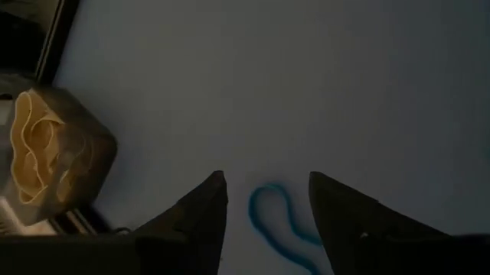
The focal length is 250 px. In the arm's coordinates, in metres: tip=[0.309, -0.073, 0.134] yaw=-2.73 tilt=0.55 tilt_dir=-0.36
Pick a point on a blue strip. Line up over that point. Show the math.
Blue strip: at (286, 253)
Spot straight below the gripper: (315, 163)
Error right in the picture ≈ -0.029 m
Error up in the picture ≈ -0.092 m
Picture right, in the arm's axes = (cos(yaw), sin(yaw)) = (cos(-2.73), sin(-2.73)) = (-0.916, -0.400)
Picture up, in the arm's axes = (-sin(yaw), cos(yaw)) = (0.400, -0.916)
Move = error right · picture right + error up · picture up = -0.029 · (-0.916, -0.400) + (-0.092) · (0.400, -0.916) = (-0.010, 0.096) m
Goal = tip + move = (0.309, -0.073) + (-0.010, 0.096) = (0.299, 0.023) m
Distance to move = √((-0.010)² + 0.096²) = 0.097 m
Lined up to begin with (within 0.02 m)? 0.097 ≥ 0.02, so no
